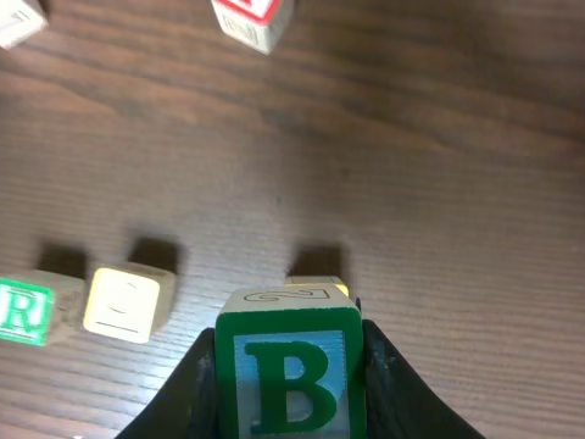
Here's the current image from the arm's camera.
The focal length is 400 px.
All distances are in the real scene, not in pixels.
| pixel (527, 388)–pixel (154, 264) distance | 208 millimetres |
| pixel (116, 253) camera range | 211 millimetres |
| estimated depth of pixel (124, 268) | 194 millimetres |
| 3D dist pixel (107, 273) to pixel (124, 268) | 13 millimetres |
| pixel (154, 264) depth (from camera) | 211 millimetres |
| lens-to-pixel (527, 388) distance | 210 millimetres |
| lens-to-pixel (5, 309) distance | 180 millimetres |
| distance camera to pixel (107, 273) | 181 millimetres |
